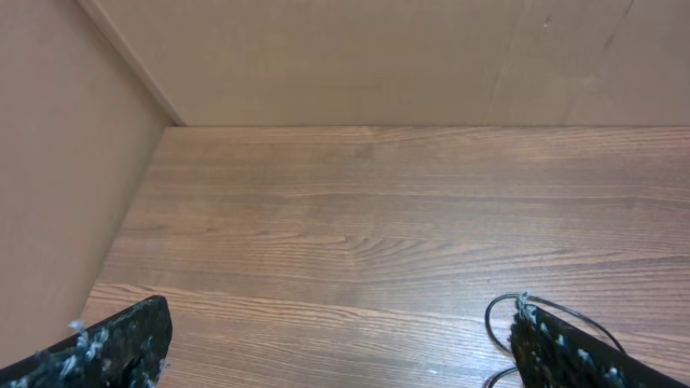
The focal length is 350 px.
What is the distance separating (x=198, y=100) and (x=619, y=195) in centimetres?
83.8

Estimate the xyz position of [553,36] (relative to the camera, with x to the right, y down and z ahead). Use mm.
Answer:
(317, -244, 531)

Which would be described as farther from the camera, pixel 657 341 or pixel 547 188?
pixel 547 188

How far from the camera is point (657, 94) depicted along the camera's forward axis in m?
0.597

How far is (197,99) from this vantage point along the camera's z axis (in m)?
0.762

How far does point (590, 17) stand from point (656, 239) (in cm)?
36.2

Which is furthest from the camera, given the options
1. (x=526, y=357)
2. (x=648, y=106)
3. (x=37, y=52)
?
(x=648, y=106)

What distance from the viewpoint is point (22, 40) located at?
54.8 centimetres

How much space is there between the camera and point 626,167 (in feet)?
2.045

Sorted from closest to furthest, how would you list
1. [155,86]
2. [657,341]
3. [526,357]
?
[526,357] < [657,341] < [155,86]

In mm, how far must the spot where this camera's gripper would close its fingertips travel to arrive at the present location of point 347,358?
491

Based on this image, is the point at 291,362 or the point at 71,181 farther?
the point at 71,181

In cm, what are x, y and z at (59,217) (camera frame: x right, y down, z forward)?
(-51.0, 3.9, 61.7)

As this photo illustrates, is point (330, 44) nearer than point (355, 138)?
Yes

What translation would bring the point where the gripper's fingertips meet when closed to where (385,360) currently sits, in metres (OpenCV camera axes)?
(0.060, 0.216, 0.432)

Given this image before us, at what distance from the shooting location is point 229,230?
26.72 inches

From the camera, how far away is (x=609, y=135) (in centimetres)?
66.0

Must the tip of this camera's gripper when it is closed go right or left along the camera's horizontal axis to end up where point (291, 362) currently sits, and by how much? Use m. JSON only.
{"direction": "left", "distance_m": 0.085}

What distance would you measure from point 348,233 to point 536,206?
334 mm

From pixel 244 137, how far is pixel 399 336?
1.751 ft

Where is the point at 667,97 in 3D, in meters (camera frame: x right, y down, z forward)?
(0.556, -0.169, 0.601)

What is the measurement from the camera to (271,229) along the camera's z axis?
26.25 inches

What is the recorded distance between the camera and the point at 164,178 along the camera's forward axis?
769mm

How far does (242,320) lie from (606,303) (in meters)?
0.573

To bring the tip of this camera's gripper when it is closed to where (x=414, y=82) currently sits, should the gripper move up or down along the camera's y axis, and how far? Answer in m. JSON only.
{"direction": "up", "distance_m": 0.241}

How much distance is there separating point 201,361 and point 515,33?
28.38 inches

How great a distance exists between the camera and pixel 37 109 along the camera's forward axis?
22.60 inches
